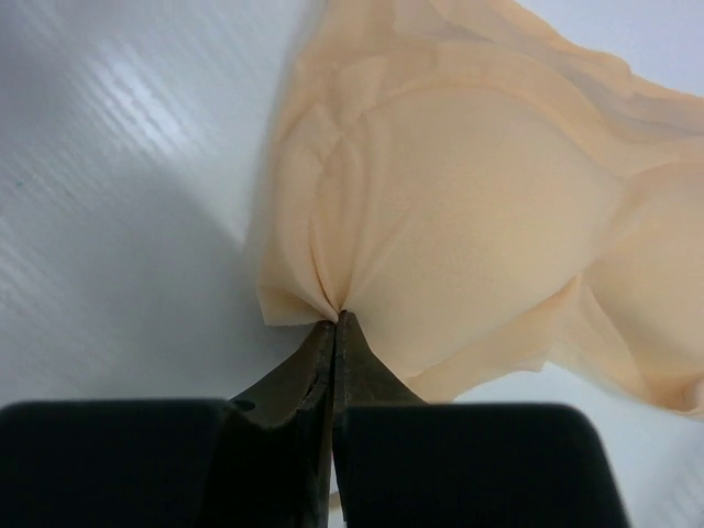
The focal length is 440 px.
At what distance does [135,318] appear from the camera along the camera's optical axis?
0.428ft

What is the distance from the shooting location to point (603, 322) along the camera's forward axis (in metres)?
0.201

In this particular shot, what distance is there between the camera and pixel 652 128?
7.61 inches

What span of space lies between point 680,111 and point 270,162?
0.631 ft

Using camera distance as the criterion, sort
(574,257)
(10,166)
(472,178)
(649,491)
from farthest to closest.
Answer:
(649,491) > (574,257) > (472,178) > (10,166)

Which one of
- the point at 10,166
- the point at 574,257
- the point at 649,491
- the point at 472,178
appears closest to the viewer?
the point at 10,166

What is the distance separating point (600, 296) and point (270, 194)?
15.5 centimetres

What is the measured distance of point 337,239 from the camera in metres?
0.150

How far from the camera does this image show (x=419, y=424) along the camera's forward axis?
33 mm

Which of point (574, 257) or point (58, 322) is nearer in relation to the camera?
point (58, 322)

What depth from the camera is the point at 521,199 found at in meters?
0.173

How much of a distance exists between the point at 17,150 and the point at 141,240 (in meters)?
0.037

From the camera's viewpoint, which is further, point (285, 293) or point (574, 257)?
point (574, 257)

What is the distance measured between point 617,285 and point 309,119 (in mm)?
158

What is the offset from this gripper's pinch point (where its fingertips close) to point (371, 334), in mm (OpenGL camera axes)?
(11, -6, -10)

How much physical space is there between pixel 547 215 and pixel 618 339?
8.0 cm

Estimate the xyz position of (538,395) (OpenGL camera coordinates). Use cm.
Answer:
(8.7, -6.1, -20.5)

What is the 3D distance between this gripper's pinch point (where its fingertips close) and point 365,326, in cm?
1.3

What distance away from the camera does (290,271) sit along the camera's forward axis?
0.471 feet

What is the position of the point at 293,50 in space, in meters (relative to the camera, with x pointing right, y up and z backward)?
(-0.019, 0.068, -0.135)

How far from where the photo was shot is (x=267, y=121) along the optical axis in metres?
0.136

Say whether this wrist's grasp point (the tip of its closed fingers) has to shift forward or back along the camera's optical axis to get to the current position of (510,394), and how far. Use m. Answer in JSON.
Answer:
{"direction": "forward", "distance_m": 0.050}

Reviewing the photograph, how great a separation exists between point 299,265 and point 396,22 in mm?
89

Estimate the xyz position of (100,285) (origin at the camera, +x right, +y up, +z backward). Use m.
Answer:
(-0.074, -0.005, -0.125)

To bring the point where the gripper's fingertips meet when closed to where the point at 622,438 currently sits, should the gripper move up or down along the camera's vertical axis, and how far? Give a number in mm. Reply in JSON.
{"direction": "down", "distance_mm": 75}

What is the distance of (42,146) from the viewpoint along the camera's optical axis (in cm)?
11.4
